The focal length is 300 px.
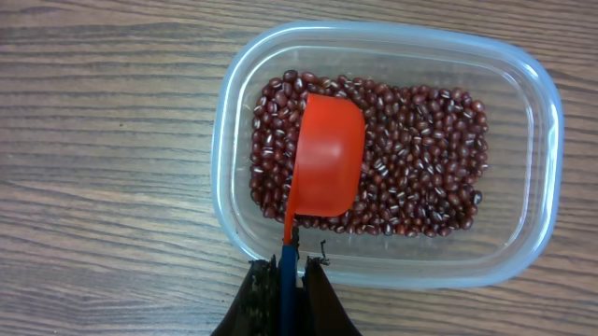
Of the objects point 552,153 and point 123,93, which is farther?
point 123,93

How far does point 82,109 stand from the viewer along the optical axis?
20.4 centimetres

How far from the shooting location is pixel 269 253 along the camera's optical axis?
0.138m

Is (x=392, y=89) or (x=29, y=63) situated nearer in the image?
(x=392, y=89)

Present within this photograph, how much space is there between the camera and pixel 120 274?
0.672 ft

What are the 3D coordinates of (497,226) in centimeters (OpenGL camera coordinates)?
(14.2, -4.2, -21.3)

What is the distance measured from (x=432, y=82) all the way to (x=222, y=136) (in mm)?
121

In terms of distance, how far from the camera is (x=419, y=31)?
136 millimetres

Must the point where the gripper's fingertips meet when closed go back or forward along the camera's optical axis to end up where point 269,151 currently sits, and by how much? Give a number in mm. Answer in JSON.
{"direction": "forward", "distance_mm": 72}

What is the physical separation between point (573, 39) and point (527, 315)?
200 mm

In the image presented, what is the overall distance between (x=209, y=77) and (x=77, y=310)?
0.183m

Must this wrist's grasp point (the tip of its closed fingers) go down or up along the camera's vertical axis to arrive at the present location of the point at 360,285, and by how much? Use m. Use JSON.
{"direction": "down", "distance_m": 0.022}

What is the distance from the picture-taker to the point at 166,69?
0.205m

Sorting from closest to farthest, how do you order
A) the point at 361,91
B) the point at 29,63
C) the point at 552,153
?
the point at 552,153
the point at 361,91
the point at 29,63

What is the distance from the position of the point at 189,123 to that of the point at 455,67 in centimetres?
16.4

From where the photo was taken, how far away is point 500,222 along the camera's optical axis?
0.698ft

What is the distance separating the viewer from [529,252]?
0.450ft

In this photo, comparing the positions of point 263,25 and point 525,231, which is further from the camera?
point 263,25

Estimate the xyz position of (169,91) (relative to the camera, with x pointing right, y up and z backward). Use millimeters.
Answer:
(-86, 52, -206)

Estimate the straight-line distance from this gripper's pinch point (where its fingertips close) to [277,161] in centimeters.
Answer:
8.4

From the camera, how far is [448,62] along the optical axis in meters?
0.146

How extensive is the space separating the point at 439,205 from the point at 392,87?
0.076 m

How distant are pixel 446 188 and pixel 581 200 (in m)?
0.121

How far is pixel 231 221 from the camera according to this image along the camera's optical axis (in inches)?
5.29

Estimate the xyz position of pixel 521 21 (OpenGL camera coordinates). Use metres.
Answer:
(0.160, 0.104, -0.213)

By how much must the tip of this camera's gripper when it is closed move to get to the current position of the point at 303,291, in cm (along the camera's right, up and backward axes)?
(0.2, 0.3, 1.7)

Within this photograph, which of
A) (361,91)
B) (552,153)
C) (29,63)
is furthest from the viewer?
(29,63)
